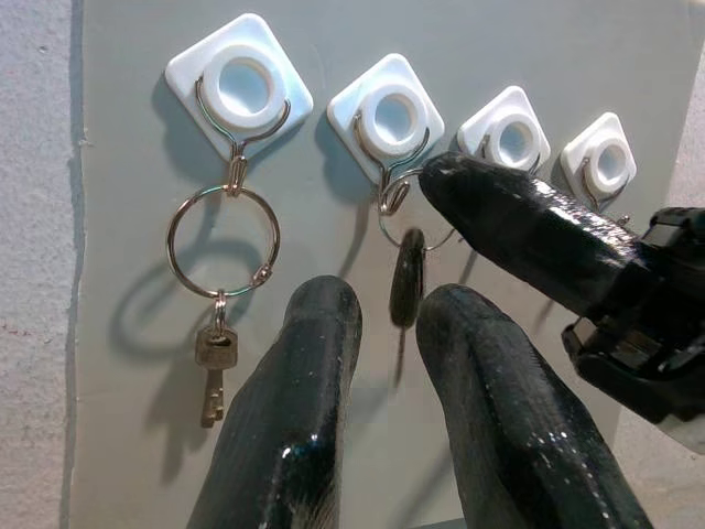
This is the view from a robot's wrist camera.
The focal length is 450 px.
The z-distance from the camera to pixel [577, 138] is 21.7cm.
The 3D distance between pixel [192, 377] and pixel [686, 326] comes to 15.9cm.
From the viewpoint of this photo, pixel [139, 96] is 14.7cm away.
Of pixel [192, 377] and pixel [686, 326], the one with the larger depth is pixel [192, 377].
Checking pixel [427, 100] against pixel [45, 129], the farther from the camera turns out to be pixel [427, 100].
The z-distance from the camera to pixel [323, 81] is 16.8cm.
